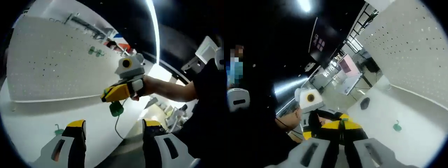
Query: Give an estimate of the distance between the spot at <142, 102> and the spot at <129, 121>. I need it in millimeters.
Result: 658
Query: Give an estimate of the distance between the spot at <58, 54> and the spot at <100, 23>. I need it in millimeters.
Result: 3216
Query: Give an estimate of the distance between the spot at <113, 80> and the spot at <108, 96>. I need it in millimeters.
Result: 704
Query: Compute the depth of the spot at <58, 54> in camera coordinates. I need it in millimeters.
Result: 219
